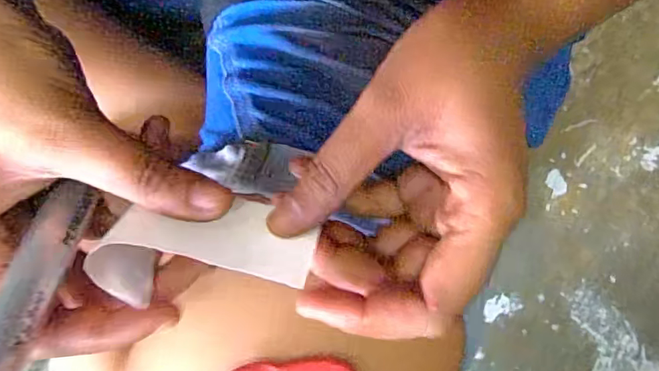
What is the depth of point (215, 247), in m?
0.161
